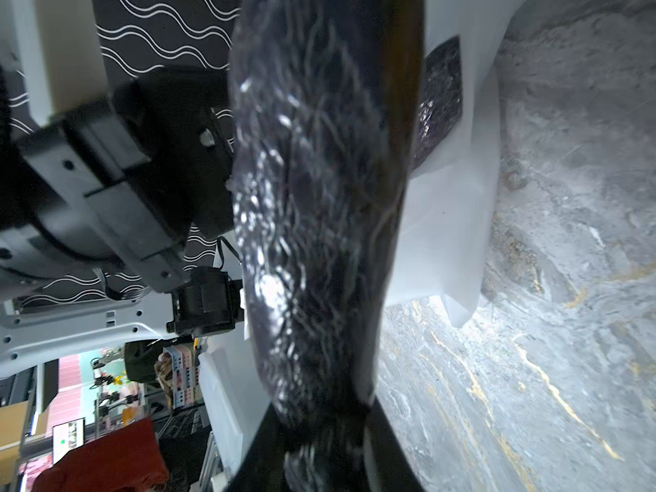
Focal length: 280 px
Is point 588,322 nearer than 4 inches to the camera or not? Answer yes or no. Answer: no
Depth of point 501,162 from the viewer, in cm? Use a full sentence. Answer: Along the camera's viewing axis, point 501,162 is 18.7 centimetres out.
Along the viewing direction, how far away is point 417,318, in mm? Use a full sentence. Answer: Point 417,318 has a depth from the camera of 244 millimetres.
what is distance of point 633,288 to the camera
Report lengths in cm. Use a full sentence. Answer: From the lens, point 633,288 is about 14.2 centimetres away.
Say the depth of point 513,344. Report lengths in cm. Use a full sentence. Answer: From the lens, point 513,344 is about 18.6 centimetres away.
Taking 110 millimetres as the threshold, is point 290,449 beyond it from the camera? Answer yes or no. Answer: no
